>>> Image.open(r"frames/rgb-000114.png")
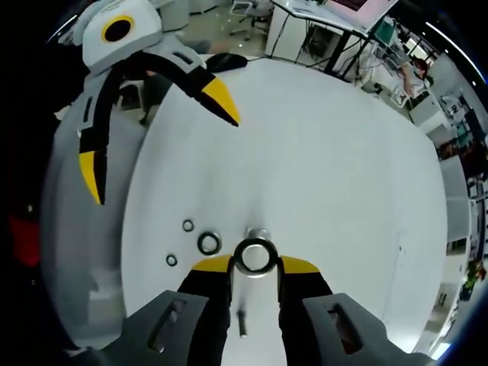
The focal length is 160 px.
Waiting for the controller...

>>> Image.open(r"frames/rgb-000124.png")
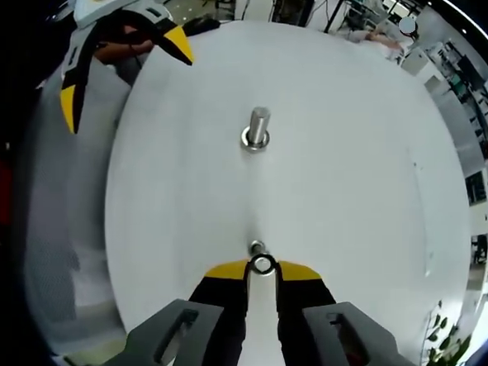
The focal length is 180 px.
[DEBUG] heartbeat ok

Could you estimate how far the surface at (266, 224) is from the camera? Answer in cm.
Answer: Roughly 20.1 cm
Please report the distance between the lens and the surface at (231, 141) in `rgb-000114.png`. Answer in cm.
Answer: Roughly 26.4 cm
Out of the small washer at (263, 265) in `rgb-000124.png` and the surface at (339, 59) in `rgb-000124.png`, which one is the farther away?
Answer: The surface at (339, 59) in `rgb-000124.png`
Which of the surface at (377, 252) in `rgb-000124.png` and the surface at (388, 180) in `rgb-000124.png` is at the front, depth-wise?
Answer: The surface at (377, 252) in `rgb-000124.png`
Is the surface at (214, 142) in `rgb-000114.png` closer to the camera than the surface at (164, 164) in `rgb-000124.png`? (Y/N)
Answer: N
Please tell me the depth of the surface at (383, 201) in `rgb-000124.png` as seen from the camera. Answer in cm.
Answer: Roughly 21.9 cm
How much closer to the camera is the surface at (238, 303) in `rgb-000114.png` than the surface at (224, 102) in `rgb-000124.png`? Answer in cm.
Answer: 5.0 cm
